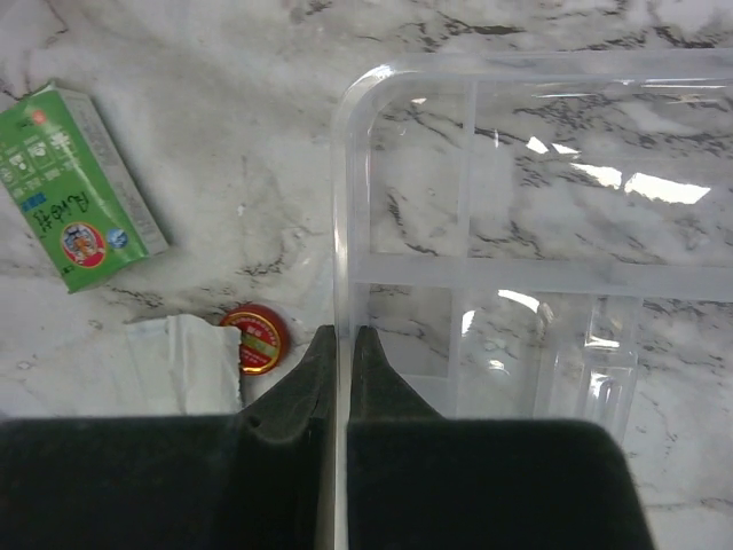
| depth at the spot at <259, 320> | 16 cm |
| the spot at <323, 399> camera range | 9 cm |
| viewer distance to the spot at <467, 347> | 16 cm |
| depth of the spot at <289, 244> | 16 cm |
| the spot at <289, 244> to the spot at <259, 320> straight line | 3 cm |
| nearest to cam (the spot at <124, 337>|the spot at <517, 149>) | The spot at <517, 149> |
| the spot at <144, 330> depth value | 16 cm |
